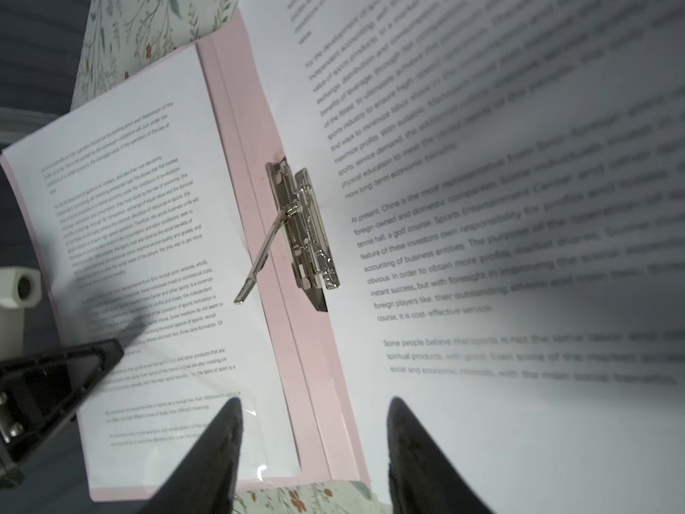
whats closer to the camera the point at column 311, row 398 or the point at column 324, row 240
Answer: point at column 324, row 240
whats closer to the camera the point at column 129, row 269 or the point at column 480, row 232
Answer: point at column 480, row 232
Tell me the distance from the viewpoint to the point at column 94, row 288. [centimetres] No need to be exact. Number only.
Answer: 24
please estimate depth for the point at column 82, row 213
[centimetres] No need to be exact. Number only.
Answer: 23
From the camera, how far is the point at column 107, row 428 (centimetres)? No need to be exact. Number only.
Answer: 24
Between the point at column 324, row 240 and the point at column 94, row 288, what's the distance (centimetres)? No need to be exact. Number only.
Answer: 22
